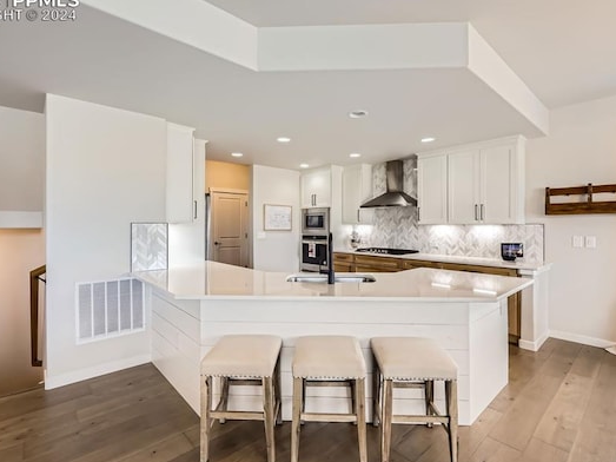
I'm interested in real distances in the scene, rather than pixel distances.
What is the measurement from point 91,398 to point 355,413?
6.52ft

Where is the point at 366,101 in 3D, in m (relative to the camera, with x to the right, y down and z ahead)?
(0.49, -1.06, 2.64)

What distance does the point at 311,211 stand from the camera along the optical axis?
18.8 feet

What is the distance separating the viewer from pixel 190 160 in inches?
139

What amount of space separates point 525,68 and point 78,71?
134 inches

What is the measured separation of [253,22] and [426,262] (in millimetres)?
3274

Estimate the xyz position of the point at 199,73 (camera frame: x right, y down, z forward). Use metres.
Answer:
(-0.73, -1.06, 2.16)

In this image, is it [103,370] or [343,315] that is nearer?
[343,315]

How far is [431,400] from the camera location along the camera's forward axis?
1973 millimetres

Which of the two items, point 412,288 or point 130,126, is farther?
point 130,126

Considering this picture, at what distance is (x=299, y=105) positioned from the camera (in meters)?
2.72

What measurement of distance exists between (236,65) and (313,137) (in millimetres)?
1761

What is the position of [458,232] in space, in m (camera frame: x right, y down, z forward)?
(2.11, 0.02, 4.48)

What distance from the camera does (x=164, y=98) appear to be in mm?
2616

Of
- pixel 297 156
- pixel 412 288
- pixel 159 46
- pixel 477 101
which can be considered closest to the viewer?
pixel 159 46

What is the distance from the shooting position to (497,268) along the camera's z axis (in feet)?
11.4

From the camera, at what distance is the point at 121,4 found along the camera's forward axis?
159 cm

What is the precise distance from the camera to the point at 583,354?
3.19 meters

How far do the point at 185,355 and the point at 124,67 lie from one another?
6.66ft

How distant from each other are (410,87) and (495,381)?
7.45 feet

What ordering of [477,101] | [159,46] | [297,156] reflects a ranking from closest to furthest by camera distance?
[159,46] → [477,101] → [297,156]

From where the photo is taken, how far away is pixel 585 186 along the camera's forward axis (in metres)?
3.37

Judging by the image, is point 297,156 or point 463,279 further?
point 297,156
